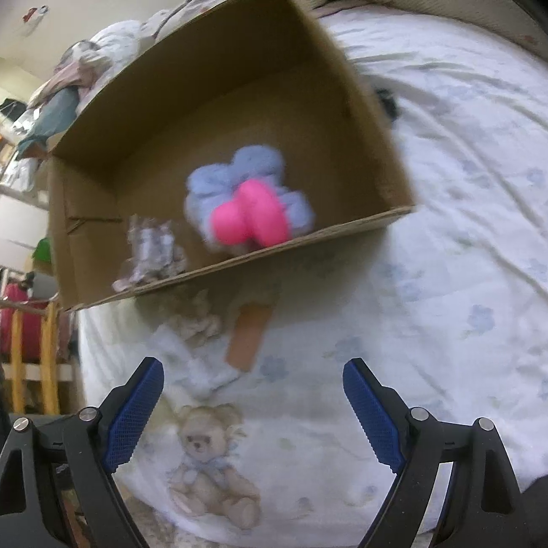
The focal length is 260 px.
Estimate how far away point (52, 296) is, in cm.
141.0
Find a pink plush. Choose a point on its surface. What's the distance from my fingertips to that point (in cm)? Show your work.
Where the fingertips would meet: pixel (256, 363), depth ≈ 12.9 cm
Pink plush: pixel (267, 219), depth ≈ 13.7 cm
Ahead = object depth - fingertip depth = 13.7 - 12.9 = 0.8 cm
Right of the fingertips ≈ 0.6 cm
Down from the fingertips ≈ -7.6 cm
Total distance = √(ahead² + right² + down²) = √(0.8² + 0.6² + (-7.6)²) = 7.7 cm
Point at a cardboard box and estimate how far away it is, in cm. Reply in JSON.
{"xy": [252, 71], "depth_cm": 17.7}
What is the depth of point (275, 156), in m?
0.176
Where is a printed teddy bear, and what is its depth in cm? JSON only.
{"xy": [205, 484], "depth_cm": 18.8}
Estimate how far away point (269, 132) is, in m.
0.197
